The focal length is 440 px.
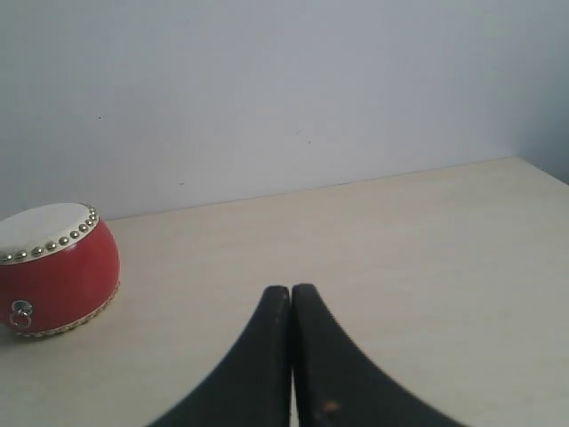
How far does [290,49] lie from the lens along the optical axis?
1.963 feet

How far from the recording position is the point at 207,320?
1.470 feet

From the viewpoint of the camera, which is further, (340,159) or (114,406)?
(340,159)

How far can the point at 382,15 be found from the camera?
0.591m

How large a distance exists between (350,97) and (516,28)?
0.246 metres

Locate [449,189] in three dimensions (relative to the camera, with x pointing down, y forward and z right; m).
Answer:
(-0.012, 0.652, 0.247)

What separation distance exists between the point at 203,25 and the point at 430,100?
13.57 inches

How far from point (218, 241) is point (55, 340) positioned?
0.219 metres

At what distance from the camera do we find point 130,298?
49.9cm

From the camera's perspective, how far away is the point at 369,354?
38.2 cm

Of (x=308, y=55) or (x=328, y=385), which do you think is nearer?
(x=328, y=385)

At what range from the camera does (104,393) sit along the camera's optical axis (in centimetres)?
37.9

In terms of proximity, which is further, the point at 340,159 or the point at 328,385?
the point at 340,159

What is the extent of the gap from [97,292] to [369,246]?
31.3 cm

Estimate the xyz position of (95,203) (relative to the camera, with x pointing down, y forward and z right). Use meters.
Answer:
(0.010, 0.677, -0.287)

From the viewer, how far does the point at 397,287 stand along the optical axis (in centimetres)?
46.0

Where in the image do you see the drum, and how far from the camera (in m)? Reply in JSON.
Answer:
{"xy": [56, 267], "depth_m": 0.428}

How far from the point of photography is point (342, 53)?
609mm
